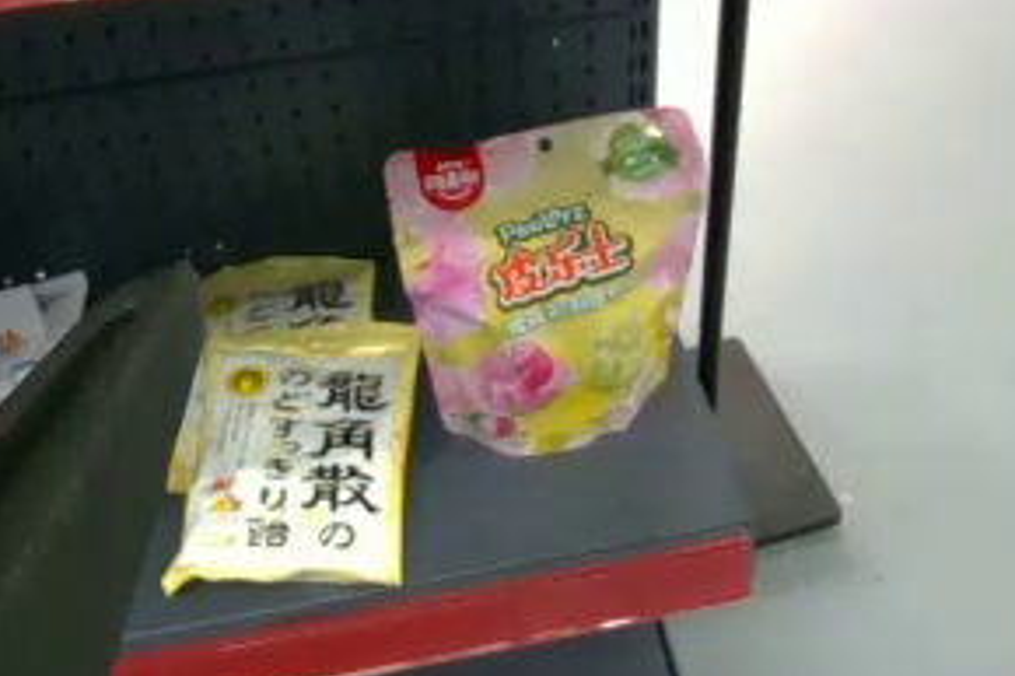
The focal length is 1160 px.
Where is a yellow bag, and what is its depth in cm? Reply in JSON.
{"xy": [309, 425], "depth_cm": 69.5}
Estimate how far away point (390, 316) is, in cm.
79.2
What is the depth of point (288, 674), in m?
0.638
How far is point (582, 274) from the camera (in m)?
0.636
